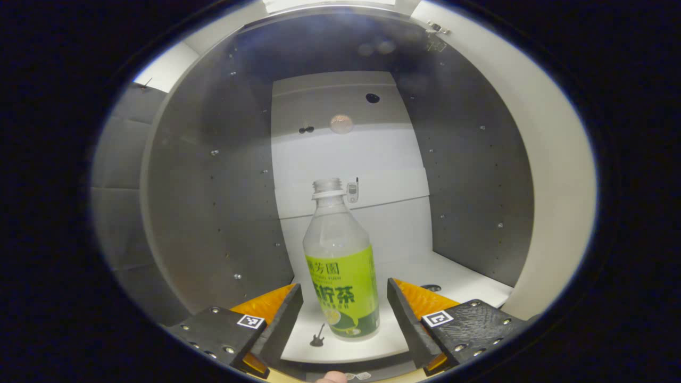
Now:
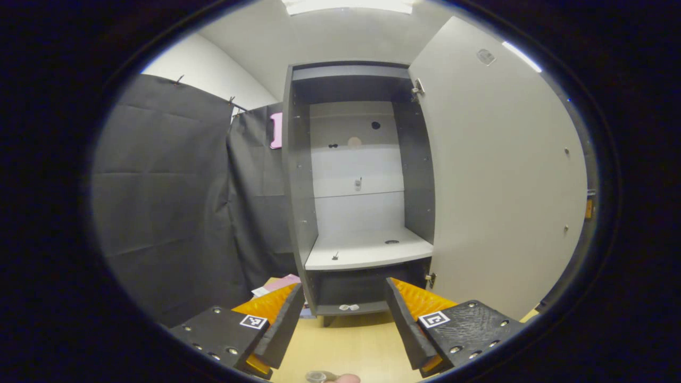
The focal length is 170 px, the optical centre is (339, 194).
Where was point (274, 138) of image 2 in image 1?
hidden
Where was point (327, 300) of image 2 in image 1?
hidden
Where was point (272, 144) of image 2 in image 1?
hidden
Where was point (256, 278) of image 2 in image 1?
hidden
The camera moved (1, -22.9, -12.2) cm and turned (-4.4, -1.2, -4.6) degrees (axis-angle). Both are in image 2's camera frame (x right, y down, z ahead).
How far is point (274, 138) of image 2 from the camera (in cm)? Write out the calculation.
In image 1: hidden, so can't triangulate
Depth by eye ≈ 113.2 cm
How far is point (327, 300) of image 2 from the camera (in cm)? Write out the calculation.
In image 1: hidden, so can't triangulate
Depth by eye ≈ 48.6 cm
